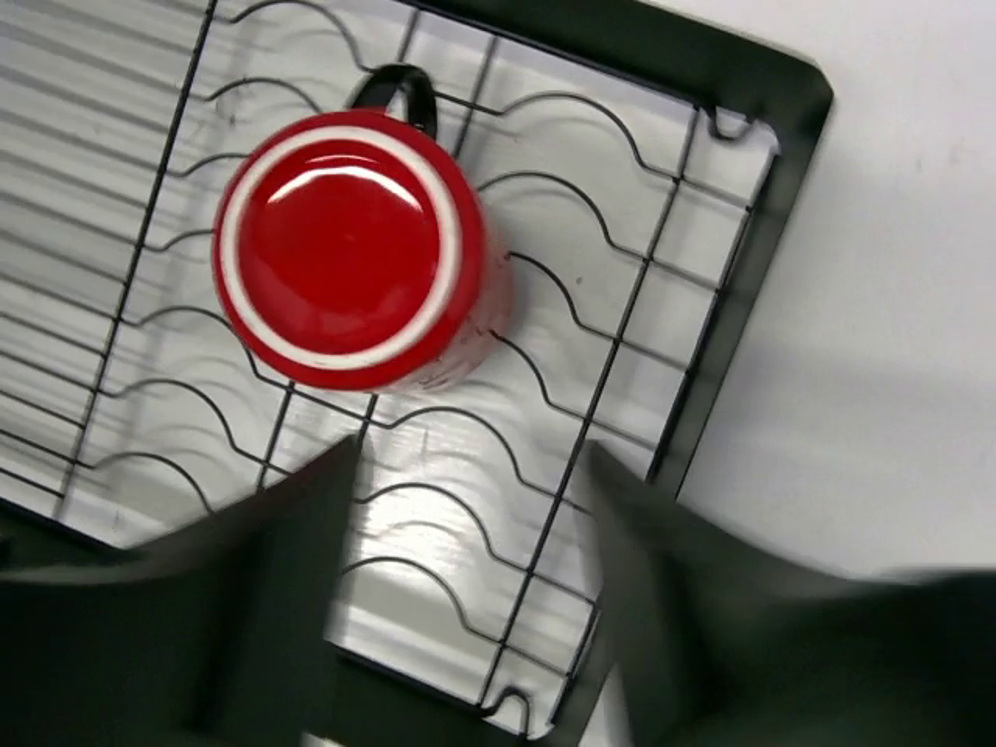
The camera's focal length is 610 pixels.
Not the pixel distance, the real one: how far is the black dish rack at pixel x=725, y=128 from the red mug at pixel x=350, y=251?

17.6cm.

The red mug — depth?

17.3cm.

